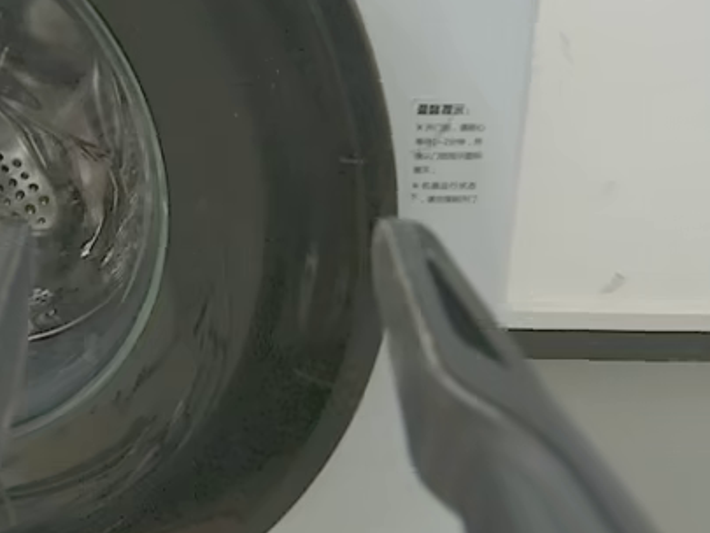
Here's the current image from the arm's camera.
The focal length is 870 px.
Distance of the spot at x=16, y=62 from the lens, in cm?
39.1cm.
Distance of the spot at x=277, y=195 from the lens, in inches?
13.8in.
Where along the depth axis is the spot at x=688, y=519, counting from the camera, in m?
0.915m.
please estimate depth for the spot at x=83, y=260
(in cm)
43.9cm.
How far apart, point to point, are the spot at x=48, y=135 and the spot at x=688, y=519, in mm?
748mm.
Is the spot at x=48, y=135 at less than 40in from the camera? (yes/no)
Yes.
